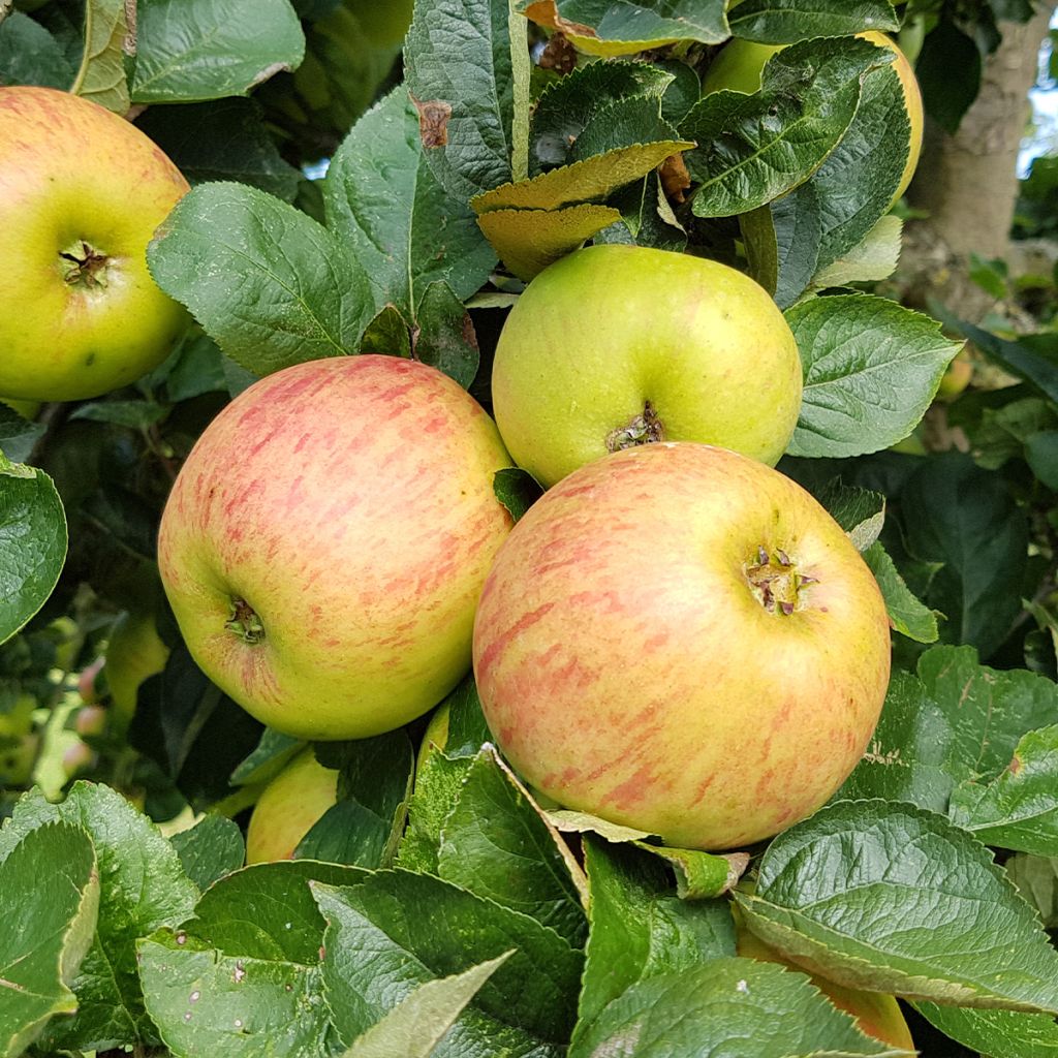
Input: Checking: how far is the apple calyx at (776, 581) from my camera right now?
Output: The depth is 326 mm.
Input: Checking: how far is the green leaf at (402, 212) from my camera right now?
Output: The depth is 420 mm.
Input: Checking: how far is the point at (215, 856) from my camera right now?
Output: The depth is 376 mm.
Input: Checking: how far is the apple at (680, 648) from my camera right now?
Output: The depth is 310 mm.
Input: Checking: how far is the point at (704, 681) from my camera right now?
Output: The depth is 310 mm.
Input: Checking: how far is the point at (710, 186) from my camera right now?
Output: The depth is 378 mm.
